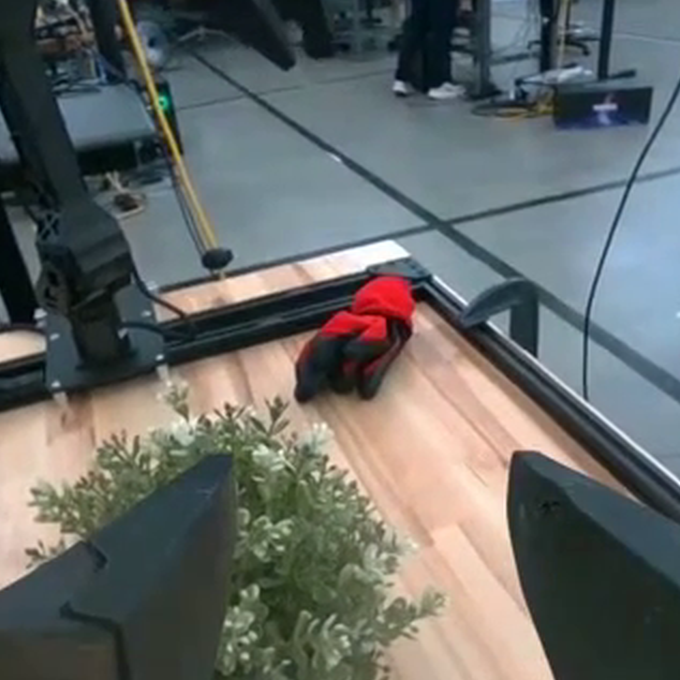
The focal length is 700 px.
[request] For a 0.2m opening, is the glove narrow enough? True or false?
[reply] true
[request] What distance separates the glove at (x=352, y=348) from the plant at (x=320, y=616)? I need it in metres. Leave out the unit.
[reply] 0.393
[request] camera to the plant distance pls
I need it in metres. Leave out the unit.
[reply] 0.272
